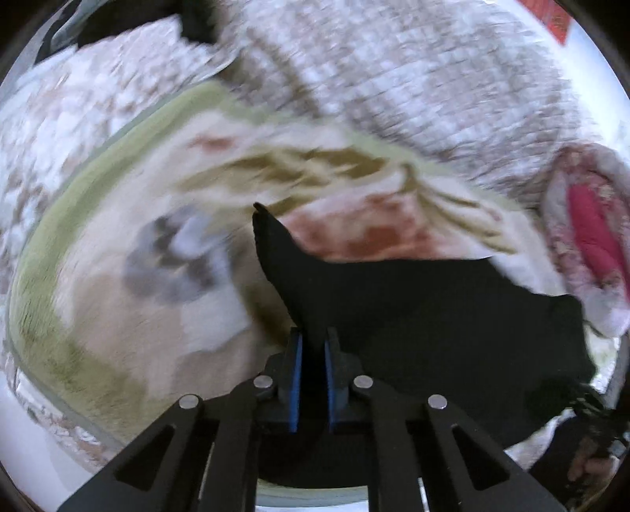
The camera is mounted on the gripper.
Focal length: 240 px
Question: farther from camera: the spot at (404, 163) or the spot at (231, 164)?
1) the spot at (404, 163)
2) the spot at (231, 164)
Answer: 1) the spot at (404, 163)

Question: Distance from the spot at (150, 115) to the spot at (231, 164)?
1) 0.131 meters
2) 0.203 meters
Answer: 1) 0.131 meters

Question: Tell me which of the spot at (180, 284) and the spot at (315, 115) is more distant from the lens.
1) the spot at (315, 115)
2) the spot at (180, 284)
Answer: 1) the spot at (315, 115)

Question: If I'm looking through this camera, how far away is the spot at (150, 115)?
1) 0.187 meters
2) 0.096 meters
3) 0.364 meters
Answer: 1) 0.187 meters

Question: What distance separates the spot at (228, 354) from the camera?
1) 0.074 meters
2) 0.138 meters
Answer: 2) 0.138 meters

